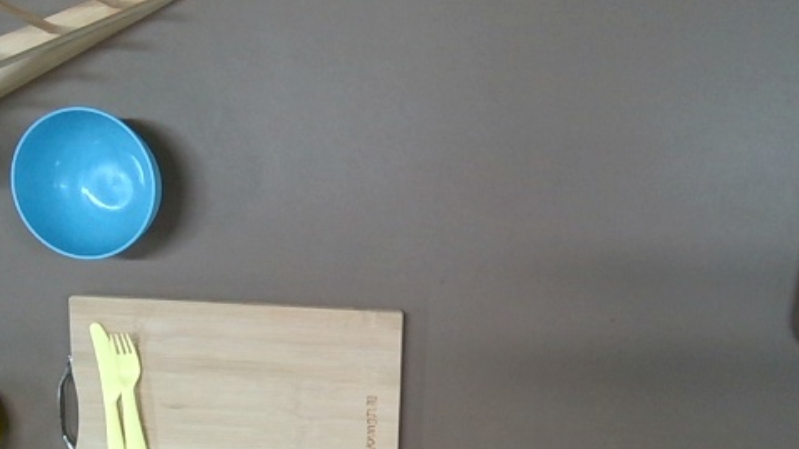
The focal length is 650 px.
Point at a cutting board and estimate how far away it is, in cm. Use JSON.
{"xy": [269, 413], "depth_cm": 64.2}
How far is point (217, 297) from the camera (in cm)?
63.9
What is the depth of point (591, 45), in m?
0.587
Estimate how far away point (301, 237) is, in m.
0.626
